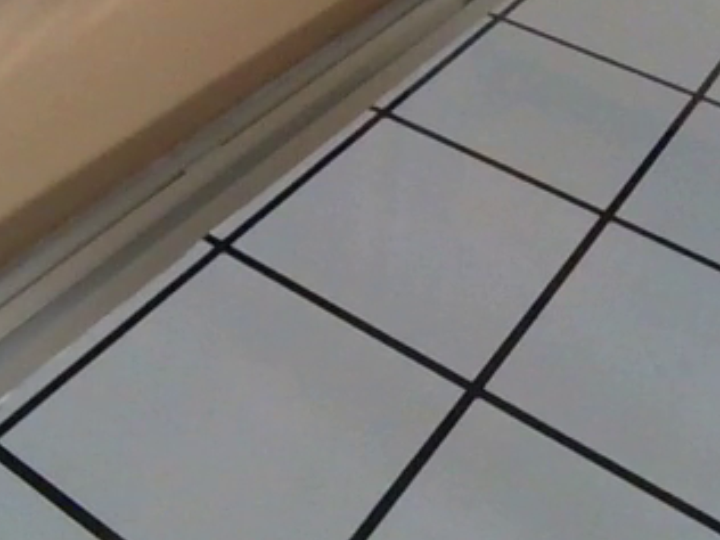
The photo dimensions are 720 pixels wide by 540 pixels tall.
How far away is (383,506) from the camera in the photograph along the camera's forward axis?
0.794 feet

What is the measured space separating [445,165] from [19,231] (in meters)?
0.167

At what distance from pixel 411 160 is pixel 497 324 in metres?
0.087

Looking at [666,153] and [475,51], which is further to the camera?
[475,51]

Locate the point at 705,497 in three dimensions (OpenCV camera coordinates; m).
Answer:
(0.096, 0.064, 0.250)

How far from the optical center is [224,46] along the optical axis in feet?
1.343

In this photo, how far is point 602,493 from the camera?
0.249m

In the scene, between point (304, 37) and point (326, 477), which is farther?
point (304, 37)

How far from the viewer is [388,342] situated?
28.3 cm

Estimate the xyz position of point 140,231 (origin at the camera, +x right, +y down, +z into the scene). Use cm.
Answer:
(-7.6, -1.3, 31.0)

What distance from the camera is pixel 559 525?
0.241 meters

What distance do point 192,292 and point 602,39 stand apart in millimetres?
242

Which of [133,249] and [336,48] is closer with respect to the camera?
[133,249]

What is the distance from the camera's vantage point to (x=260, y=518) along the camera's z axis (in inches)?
9.33

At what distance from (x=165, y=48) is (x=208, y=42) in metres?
0.027

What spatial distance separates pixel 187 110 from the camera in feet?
1.330

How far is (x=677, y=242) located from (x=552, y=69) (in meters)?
0.114

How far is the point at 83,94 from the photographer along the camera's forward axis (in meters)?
0.348

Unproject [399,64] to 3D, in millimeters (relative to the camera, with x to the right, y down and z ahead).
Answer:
(18, -90, 397)

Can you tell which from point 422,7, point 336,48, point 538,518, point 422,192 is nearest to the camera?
point 538,518

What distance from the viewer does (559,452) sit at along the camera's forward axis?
0.847 feet

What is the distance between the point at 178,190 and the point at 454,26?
0.173 m

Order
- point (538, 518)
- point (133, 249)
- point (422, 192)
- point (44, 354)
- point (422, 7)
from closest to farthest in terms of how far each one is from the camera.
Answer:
point (538, 518), point (44, 354), point (133, 249), point (422, 192), point (422, 7)
